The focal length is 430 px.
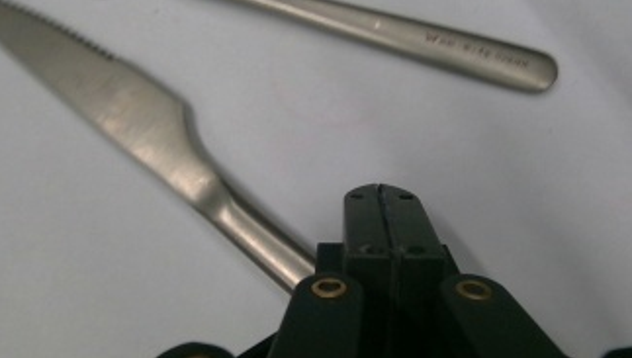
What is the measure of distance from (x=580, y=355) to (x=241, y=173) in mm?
96

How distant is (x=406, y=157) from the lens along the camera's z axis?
115 millimetres

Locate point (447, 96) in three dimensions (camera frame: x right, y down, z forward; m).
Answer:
(0.037, -0.023, 0.118)

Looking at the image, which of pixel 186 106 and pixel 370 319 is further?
pixel 186 106

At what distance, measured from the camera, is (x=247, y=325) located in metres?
0.11

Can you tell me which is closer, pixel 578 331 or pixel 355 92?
pixel 578 331

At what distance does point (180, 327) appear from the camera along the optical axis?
108 mm

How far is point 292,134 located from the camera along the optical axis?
0.394ft

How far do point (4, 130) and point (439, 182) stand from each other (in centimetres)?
12.7

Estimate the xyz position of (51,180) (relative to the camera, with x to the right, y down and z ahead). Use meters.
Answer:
(-0.075, 0.001, 0.123)

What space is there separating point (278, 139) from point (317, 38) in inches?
1.33

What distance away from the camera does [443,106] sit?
0.12 metres

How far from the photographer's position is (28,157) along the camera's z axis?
12.6 centimetres

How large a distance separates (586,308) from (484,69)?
6.8 cm

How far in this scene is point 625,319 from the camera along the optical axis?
98mm

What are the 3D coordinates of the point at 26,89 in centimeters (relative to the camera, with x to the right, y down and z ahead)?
(-8.8, -2.7, 13.3)

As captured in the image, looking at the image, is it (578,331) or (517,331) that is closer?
(517,331)

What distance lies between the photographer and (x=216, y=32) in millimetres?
132

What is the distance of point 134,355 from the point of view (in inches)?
4.23

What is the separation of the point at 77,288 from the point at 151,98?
0.184ft

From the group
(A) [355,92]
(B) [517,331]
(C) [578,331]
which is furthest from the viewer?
(A) [355,92]

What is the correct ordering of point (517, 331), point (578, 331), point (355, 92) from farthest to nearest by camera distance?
point (355, 92) > point (578, 331) > point (517, 331)

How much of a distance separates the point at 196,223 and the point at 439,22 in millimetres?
91
